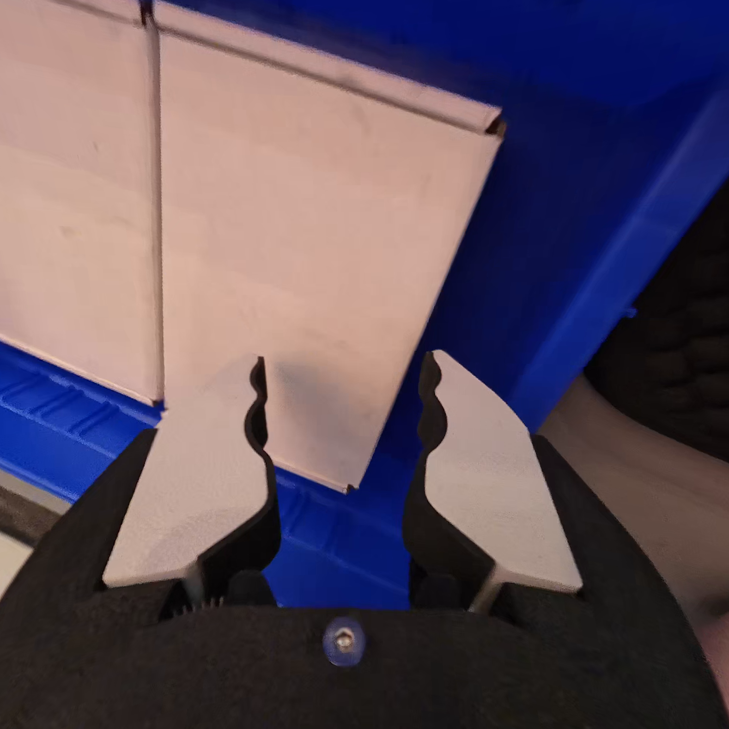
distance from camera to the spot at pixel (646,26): 3.6 inches
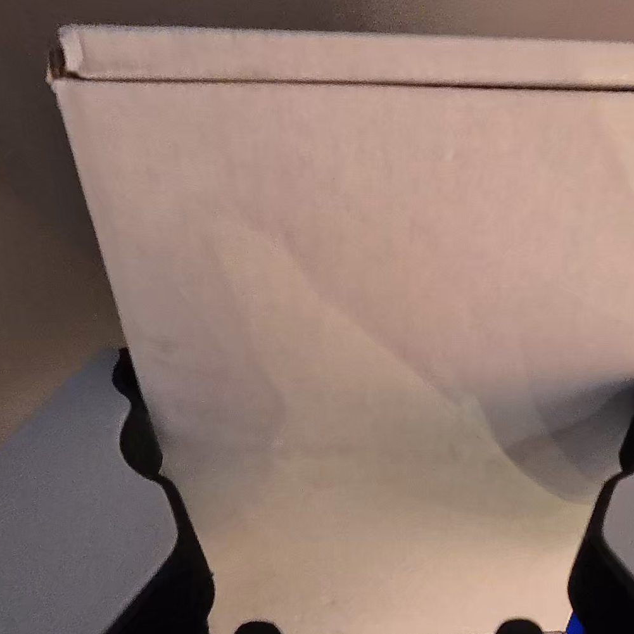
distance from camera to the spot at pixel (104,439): 3.7 inches
